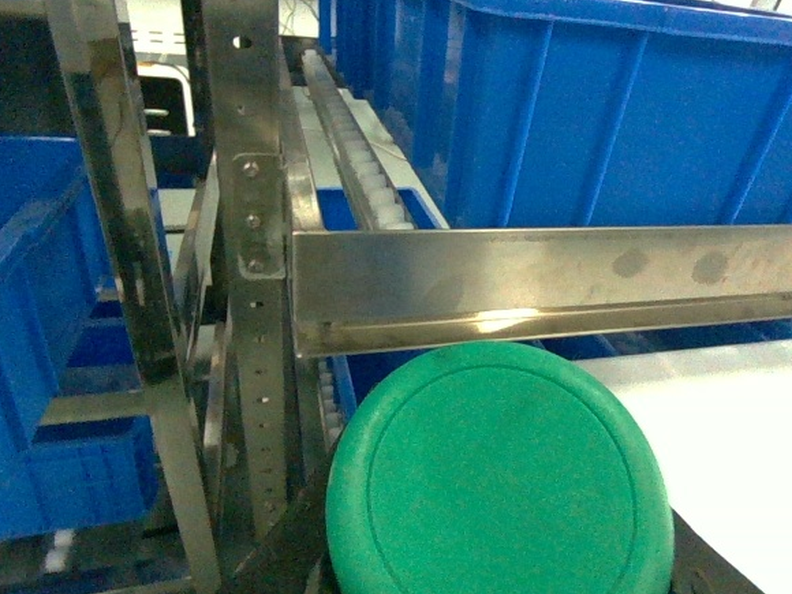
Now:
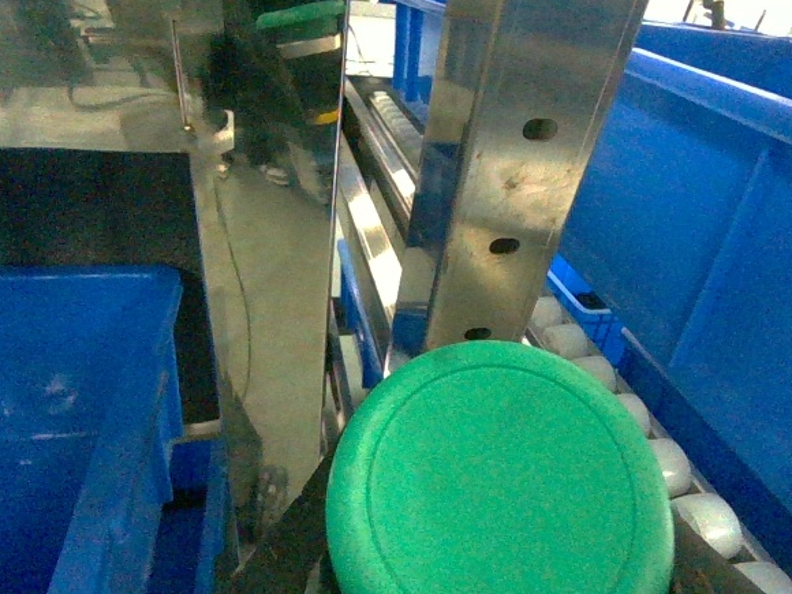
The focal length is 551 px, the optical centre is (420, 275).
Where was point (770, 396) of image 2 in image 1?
[431, 151]
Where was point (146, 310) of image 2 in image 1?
[74, 151]
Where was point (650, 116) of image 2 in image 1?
out of view
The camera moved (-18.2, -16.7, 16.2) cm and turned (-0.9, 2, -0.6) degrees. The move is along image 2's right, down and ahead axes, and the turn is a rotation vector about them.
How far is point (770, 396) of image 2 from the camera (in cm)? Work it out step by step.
In image 1: (431, 151)
Lens distortion: small
With the camera's turn undone = (431, 151) rotated by (0.9, -2, 0.6) degrees = (413, 142)
Disparity in x = 413 − 770 = -357 px
Pixels from centre = 413 − 420 = -7 px
Depth = (focal length × move right − pixels from centre × move ahead) ÷ disparity = (551 × (-18.2) − (-7) × 16.2) ÷ (-357) = (-10028.2 − (-113.4)) ÷ (-357) = -9914.8 ÷ (-357) = 27.8 cm
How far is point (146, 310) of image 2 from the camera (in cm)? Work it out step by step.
In image 1: (74, 151)
Lens distortion: small
With the camera's turn undone = (74, 151) rotated by (0.9, -2, 0.6) degrees = (47, 135)
Disparity in y = 135 − 310 = -175 px
Pixels from centre = 135 − 275 = -140 px
Depth = (focal length × move down − pixels from centre × move ahead) ÷ disparity = (551 × (-16.7) − (-140) × 16.2) ÷ (-175) = (-9201.7 − (-2268)) ÷ (-175) = -6933.7 ÷ (-175) = 39.6 cm
